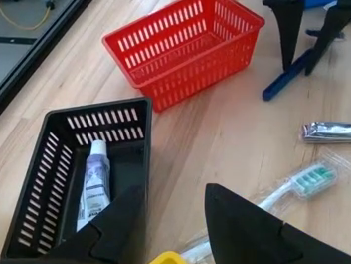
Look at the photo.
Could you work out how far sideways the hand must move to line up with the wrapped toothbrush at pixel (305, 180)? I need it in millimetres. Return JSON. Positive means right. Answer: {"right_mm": 118}
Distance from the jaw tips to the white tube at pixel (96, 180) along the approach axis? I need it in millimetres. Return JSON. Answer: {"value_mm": 178}
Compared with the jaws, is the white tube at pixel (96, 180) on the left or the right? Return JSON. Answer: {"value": "left"}
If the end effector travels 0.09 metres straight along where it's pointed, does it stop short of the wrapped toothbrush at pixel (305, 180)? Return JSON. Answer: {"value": true}
